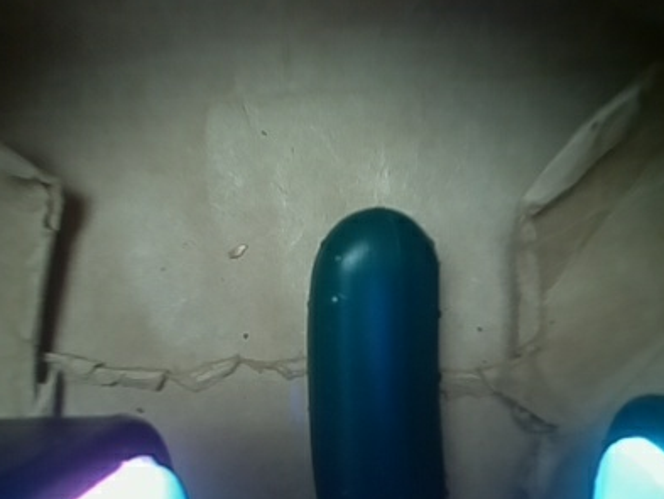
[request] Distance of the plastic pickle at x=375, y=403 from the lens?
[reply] about 10.0 centimeters
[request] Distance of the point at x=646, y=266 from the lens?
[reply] about 10.9 centimeters
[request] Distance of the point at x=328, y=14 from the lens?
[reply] about 11.8 centimeters
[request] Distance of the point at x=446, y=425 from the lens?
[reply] about 11.4 centimeters
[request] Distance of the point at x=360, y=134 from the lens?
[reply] about 12.1 centimeters
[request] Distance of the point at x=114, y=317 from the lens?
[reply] about 12.3 centimeters
